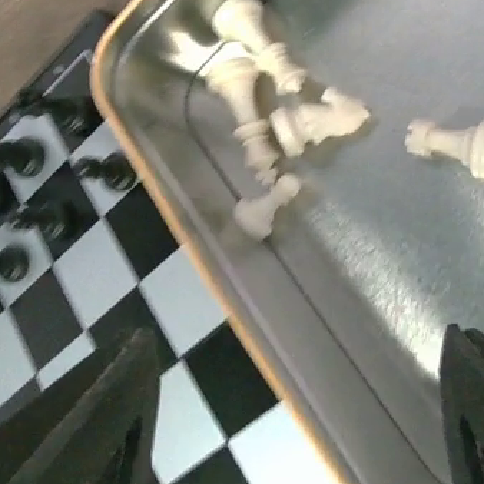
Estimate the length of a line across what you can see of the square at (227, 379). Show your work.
Real size ≈ 3.0 cm
Edges: (204, 343), (253, 418)
Apparent size = √((253 - 204)² + (418 - 343)²) = 90 px
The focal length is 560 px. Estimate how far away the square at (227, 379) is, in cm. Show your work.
Distance = focal length · real size / apparent size = 560 · 3.0 / 90 = 18.7 cm
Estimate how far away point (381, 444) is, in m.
0.159
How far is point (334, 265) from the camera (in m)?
0.192
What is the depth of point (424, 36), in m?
0.190
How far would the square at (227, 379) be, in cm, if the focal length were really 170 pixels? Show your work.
Distance = focal length · real size / apparent size = 170 · 3.0 / 90 = 5.7 cm
